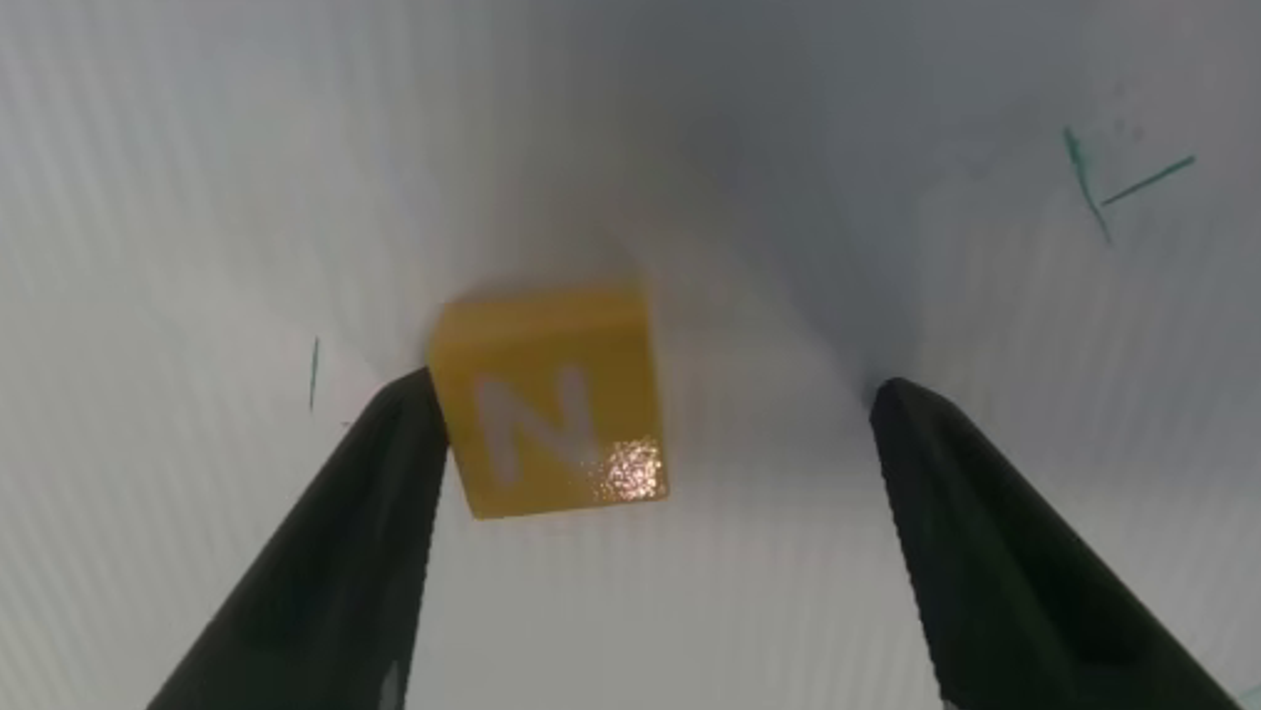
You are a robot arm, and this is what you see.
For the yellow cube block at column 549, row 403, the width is 1.1 inches.
